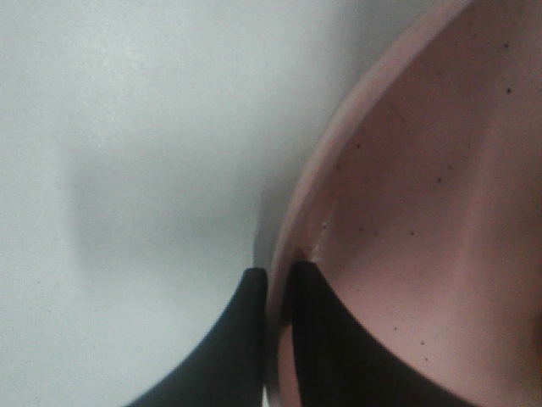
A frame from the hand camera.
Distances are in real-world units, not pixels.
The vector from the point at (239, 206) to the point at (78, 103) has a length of 2.0 inches.
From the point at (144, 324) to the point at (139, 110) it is 2.8 inches.
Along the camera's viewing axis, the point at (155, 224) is 5.0 inches out.
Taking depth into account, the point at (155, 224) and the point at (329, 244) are 2.0 inches apart.
